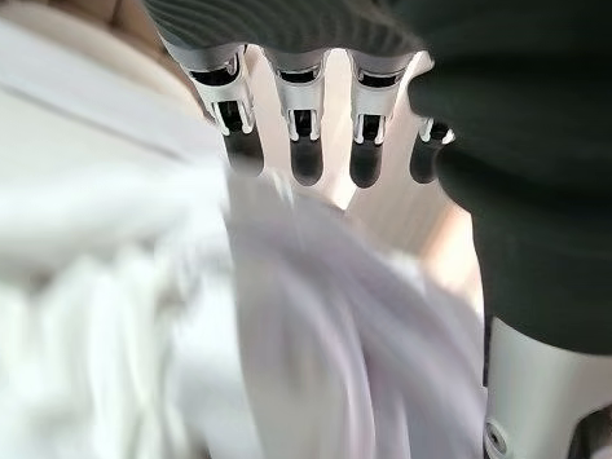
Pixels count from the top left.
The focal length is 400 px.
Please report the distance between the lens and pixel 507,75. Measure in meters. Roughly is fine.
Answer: Looks like 0.05 meters.
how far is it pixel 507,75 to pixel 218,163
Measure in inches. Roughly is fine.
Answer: roughly 5 inches
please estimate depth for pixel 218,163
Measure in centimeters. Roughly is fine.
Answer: The camera is 16 centimeters from pixel 218,163.
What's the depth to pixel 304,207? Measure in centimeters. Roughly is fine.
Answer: I'd say 15 centimeters.
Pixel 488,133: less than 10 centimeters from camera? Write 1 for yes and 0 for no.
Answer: 1
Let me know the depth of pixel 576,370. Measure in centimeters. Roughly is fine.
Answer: The depth is 6 centimeters.
